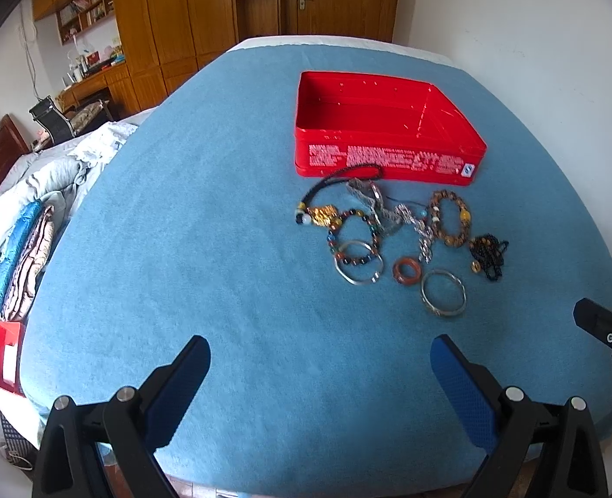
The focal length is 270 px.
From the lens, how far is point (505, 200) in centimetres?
30.6

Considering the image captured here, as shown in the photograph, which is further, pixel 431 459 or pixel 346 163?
pixel 346 163

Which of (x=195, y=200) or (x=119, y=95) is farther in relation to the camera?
(x=119, y=95)

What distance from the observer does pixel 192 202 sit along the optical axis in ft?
0.988

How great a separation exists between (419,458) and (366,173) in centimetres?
30.5

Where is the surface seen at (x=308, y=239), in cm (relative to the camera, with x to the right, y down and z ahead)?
(0.3, -1.0, 26.5)

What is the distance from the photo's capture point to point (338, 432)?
16.4 cm

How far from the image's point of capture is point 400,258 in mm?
246

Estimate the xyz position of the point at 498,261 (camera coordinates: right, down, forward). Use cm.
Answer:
(21.1, 1.1, 24.0)

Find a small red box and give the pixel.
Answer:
(6,358)

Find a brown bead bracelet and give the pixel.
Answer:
(449, 218)

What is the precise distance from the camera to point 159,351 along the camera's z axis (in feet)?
0.652

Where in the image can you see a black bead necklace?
(489, 252)

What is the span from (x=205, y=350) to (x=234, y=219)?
0.649 feet

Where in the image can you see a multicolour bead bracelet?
[354, 235]

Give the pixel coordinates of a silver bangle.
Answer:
(444, 292)

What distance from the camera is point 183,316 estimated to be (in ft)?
0.715

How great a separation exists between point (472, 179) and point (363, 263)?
0.217 m

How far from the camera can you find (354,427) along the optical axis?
16.5 centimetres

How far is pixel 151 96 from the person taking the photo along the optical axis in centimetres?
193.4

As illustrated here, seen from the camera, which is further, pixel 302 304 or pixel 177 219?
pixel 177 219

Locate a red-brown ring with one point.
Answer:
[406,271]

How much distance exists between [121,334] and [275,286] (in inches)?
6.48
